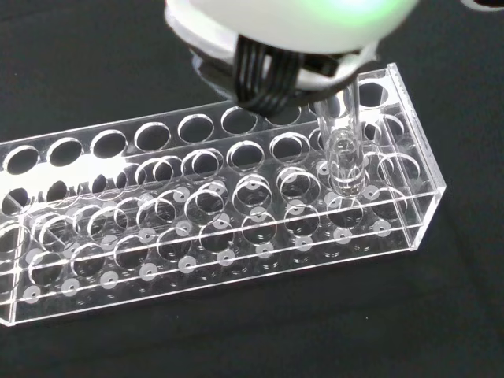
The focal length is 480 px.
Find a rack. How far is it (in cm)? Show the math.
Location: (235, 229)
Endpoints: (195, 108), (228, 282)
Apparent size = √((228 - 195)² + (282 - 108)²) = 177 px
Real size ≈ 10.5 cm
Depth = focal length × real size / apparent size = 480 × 10.5 / 177 = 28.5 cm
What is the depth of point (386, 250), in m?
0.288
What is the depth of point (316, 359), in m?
0.263
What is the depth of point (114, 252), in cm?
26.5
